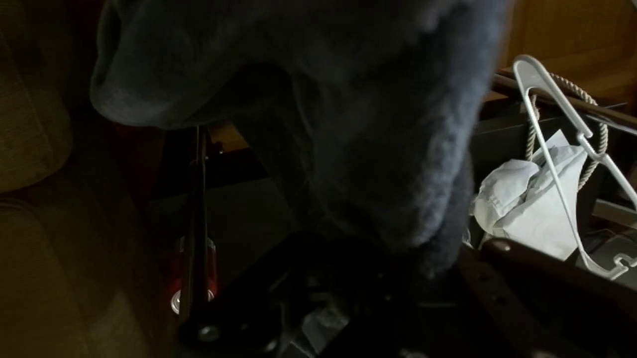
### If you stretched a string from the spot at (x=518, y=30) straight to the spot at (x=78, y=248), how long would it be? Answer in a sentence.
Measured point to point, the spot at (x=518, y=30) and the spot at (x=78, y=248) are 119.3 centimeters apart.

### If you stretched a string from the spot at (x=262, y=226) straight to the spot at (x=527, y=46), how long would it be? Answer in a sentence.
Measured point to point, the spot at (x=262, y=226) and the spot at (x=527, y=46) are 98.2 centimeters apart.

### If you stretched a string from the spot at (x=249, y=234) straight to the spot at (x=529, y=130), how long would it be? Answer in a sentence.
Measured point to point, the spot at (x=249, y=234) and the spot at (x=529, y=130) are 53.1 centimeters apart.

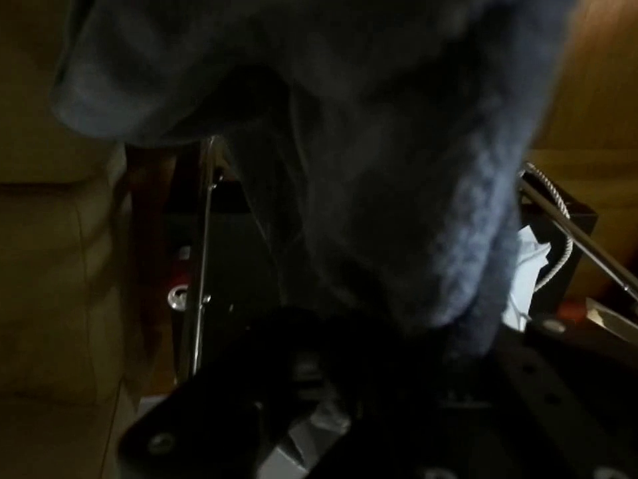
### If you stretched a string from the spot at (x=48, y=382) straight to the spot at (x=144, y=316), how long would it be? Answer in a sentence.
Measured point to point, the spot at (x=48, y=382) and the spot at (x=144, y=316) are 43.9 centimeters apart.

### If you stretched a string from the spot at (x=116, y=380) straight to the spot at (x=96, y=332), how long would it be? Answer in a sentence.
Measured point to point, the spot at (x=116, y=380) and the spot at (x=96, y=332) are 19.0 centimeters apart.

### If you stretched a string from the spot at (x=579, y=134) straight to the spot at (x=154, y=187), how long would it be? Answer in a sentence.
Measured point to point, the spot at (x=579, y=134) and the spot at (x=154, y=187) are 120.8 centimeters apart.

